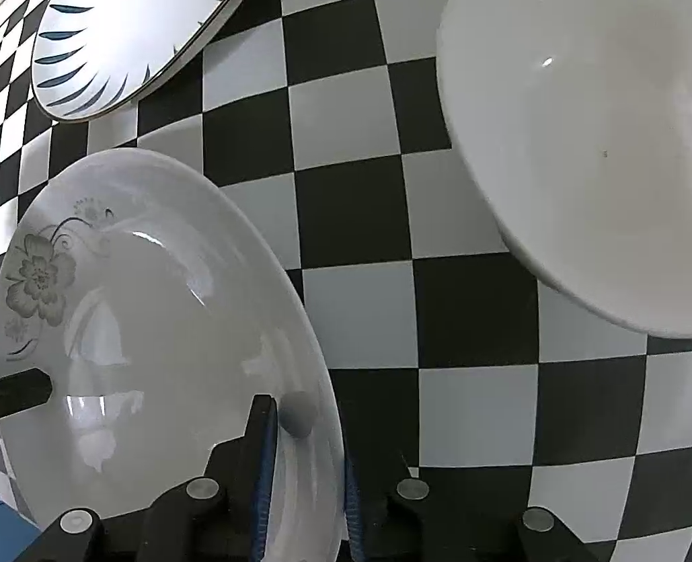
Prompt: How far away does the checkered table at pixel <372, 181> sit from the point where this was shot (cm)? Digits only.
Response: 15.0

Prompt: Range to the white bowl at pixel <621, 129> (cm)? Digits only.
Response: 12.1

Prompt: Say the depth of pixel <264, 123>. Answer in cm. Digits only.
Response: 16.3

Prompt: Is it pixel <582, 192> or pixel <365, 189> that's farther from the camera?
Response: pixel <365, 189>

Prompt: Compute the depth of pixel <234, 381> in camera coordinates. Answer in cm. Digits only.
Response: 13.5

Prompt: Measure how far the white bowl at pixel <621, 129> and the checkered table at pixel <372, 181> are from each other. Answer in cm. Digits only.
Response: 9.9

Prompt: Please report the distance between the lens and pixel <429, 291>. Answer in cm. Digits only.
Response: 14.4

